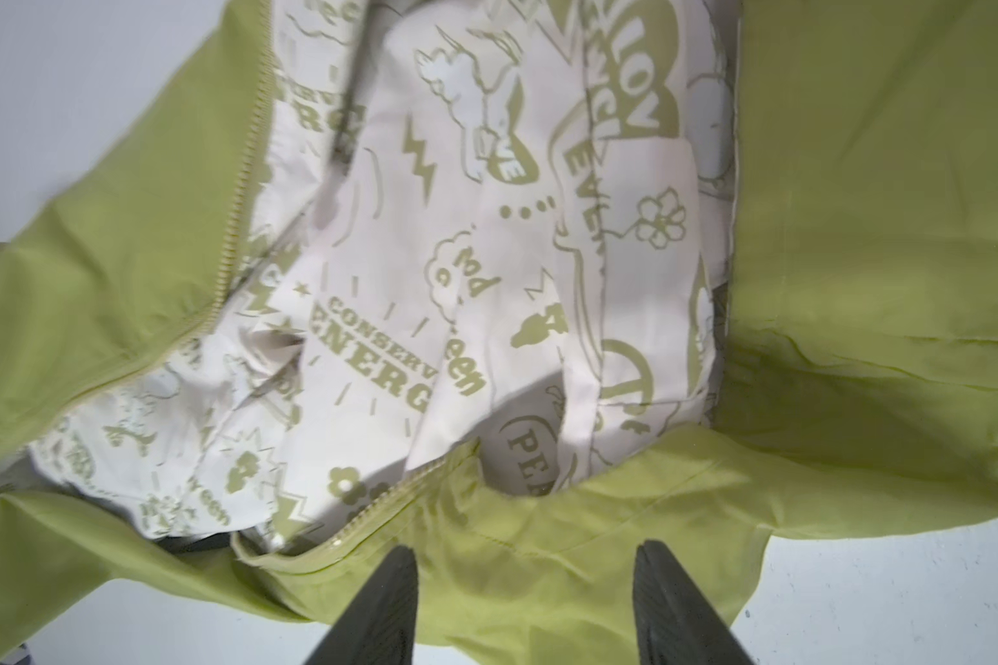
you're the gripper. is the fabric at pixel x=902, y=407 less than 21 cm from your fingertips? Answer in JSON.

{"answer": true}

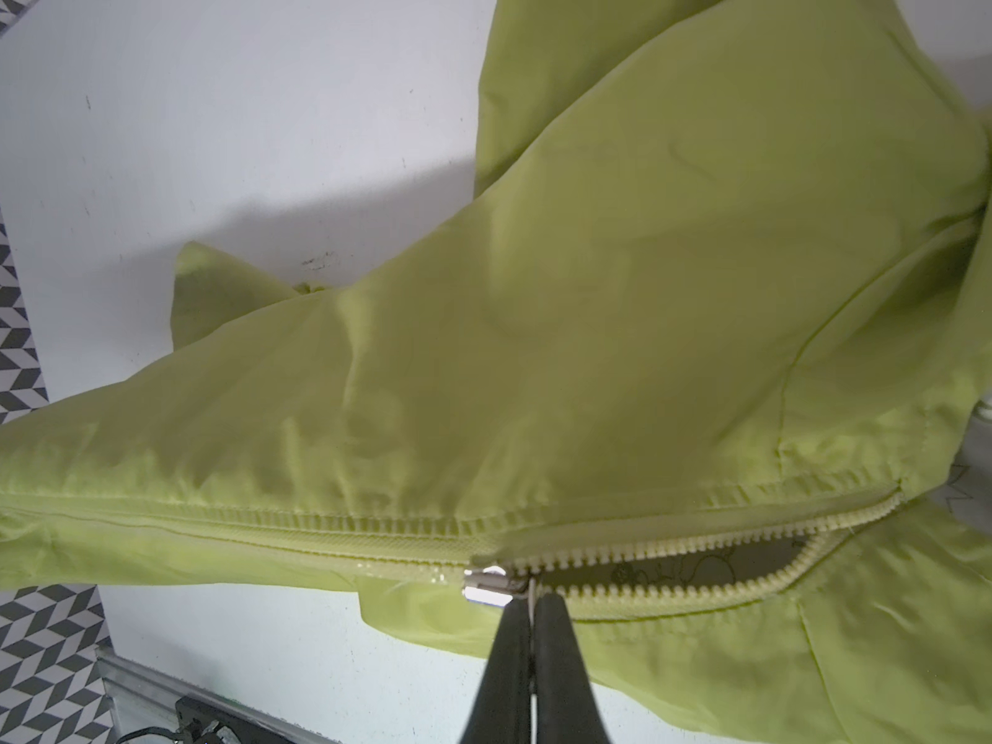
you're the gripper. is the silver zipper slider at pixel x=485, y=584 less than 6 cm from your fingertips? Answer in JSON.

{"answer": true}

